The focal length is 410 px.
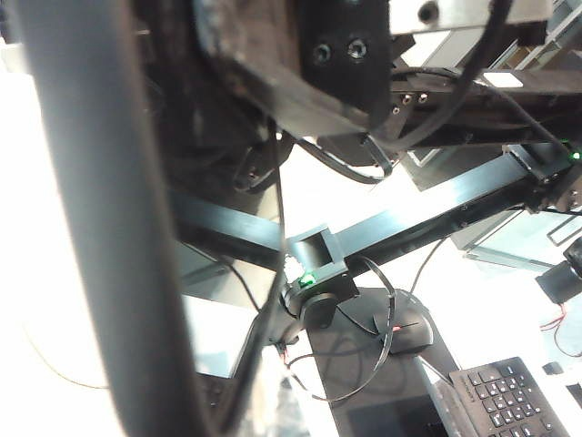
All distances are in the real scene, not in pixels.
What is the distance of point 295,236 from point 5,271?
262 millimetres

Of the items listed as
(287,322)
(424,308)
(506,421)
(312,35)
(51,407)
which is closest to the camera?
(312,35)

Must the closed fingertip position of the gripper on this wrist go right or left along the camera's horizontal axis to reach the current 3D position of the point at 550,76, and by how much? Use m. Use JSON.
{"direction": "right", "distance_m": 0.207}

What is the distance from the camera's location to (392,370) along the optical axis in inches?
22.18

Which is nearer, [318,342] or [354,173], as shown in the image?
[354,173]

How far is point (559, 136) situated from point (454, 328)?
0.44m

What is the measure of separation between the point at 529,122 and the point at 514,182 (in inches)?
2.82

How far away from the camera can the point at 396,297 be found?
2.189 feet

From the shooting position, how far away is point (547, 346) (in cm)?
74.0

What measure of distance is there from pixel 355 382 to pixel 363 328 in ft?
0.28

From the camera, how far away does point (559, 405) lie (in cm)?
64.5

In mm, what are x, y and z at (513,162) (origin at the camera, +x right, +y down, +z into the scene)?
(188, -50, 363)

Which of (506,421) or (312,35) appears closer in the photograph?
(312,35)

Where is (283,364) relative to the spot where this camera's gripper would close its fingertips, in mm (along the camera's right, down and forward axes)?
(-8, 125, 369)

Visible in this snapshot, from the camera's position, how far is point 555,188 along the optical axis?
35.6 centimetres

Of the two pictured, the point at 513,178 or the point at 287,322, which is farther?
the point at 287,322

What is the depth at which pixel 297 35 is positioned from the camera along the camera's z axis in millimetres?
109

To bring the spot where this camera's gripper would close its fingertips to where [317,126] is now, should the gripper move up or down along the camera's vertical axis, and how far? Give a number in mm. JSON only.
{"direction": "up", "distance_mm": 64}

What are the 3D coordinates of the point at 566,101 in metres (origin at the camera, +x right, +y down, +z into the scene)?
(0.206, -0.091, 0.319)

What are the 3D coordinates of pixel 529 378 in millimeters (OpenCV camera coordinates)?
(365, 251, 655)

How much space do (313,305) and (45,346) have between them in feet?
0.76

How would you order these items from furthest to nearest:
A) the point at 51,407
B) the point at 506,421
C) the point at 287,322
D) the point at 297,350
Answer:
the point at 506,421
the point at 297,350
the point at 287,322
the point at 51,407

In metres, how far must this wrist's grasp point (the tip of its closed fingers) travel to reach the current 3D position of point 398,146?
0.19

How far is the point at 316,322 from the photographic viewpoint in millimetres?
418

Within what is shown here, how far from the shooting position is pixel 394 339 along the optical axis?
596 millimetres

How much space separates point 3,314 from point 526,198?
1.525 feet

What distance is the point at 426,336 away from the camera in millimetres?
630
